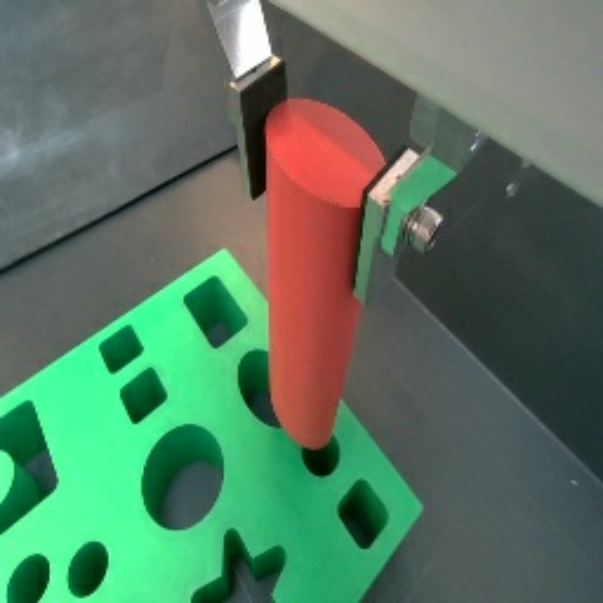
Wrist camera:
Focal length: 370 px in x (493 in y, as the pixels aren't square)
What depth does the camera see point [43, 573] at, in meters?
roughly 0.225m
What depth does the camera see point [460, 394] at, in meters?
roughly 0.331m
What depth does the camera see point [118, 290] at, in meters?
roughly 0.373m
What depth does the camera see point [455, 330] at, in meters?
roughly 0.361m
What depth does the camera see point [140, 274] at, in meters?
roughly 0.385m
